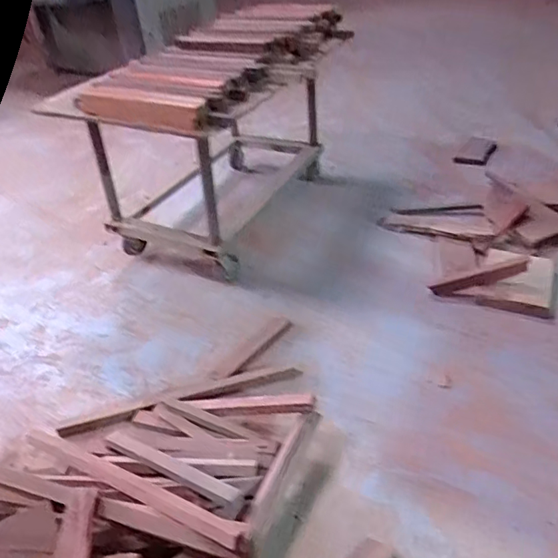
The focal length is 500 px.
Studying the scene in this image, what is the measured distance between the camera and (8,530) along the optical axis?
110.9 centimetres

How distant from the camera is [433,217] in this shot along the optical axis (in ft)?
7.20

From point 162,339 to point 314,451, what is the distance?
2.271 feet

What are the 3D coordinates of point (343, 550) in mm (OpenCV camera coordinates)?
(154, 648, 1195)

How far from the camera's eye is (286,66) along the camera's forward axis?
6.241 feet

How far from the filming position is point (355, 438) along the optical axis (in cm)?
143.6

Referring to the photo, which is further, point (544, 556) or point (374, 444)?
point (374, 444)

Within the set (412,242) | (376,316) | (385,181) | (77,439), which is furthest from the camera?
(385,181)

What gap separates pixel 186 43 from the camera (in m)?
2.03

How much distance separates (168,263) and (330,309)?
30.32 inches

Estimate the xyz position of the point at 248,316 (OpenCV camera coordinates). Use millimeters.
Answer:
(-115, 141, 1905)

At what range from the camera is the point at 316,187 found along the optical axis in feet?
8.53

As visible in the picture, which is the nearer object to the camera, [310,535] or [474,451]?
[310,535]

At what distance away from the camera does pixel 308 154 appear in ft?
8.16

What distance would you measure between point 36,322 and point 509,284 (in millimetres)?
1774

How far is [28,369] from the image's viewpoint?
5.692 ft

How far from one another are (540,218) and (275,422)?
56.40 inches

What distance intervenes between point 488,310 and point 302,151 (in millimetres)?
1197

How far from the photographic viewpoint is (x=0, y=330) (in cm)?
190.5

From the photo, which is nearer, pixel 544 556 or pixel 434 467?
pixel 544 556

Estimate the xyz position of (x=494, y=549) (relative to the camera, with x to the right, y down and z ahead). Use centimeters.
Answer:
(50.2, 63.2, 117.0)

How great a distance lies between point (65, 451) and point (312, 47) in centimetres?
166.8

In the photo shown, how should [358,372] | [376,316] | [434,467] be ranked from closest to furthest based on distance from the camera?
[434,467] → [358,372] → [376,316]
